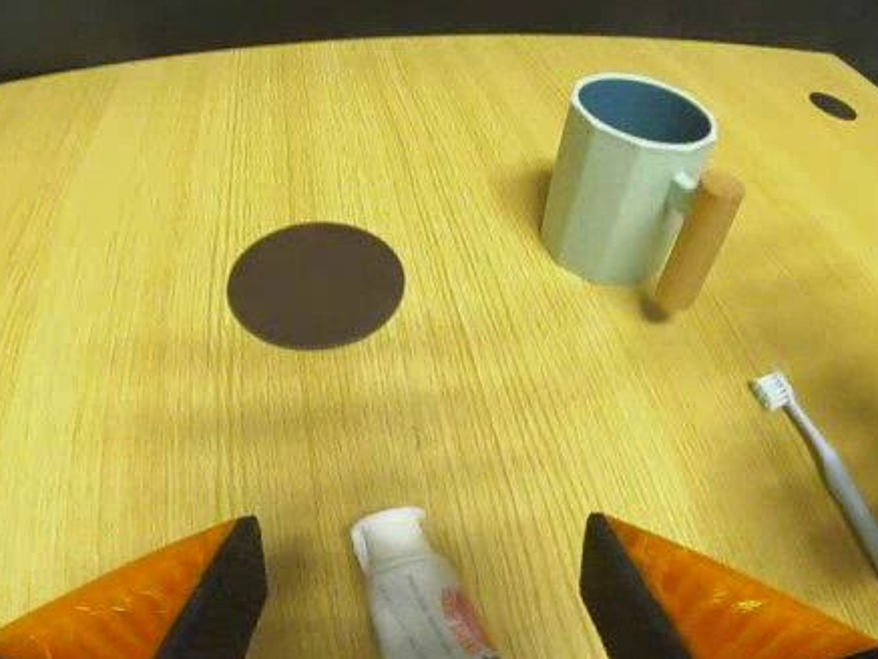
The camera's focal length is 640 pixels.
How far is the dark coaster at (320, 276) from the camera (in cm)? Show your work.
True span: about 8.5 cm
Edges: (228, 286), (402, 286)
Span in pixels = 402 - 228 = 174 px
Distance = focal length * true span / span in pixels = 640 * 8.5 / 174 = 31.3 cm
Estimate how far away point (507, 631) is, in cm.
19.0
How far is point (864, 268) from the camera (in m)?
0.33
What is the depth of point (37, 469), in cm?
22.1
